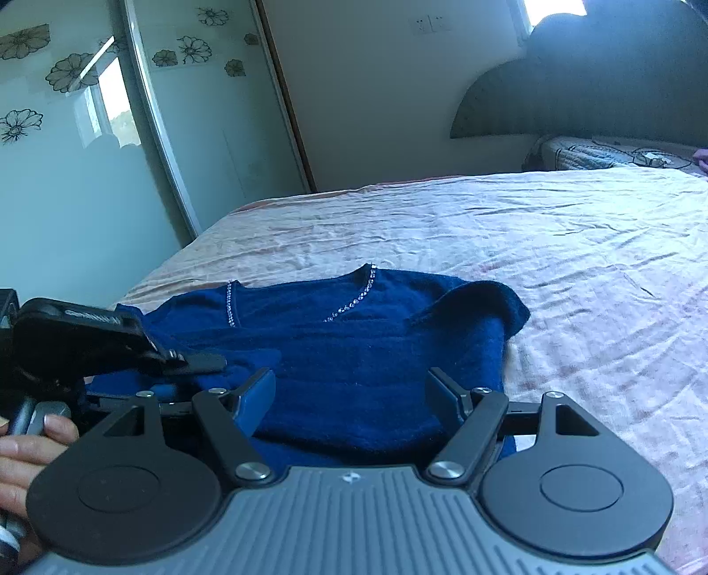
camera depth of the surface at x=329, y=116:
143.6 cm
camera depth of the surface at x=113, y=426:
6.4 cm
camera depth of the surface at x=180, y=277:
50.9 cm
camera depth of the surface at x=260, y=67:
124.6 cm
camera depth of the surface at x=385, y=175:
151.8 cm
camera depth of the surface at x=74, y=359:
14.2 cm
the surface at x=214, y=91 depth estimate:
102.1 cm
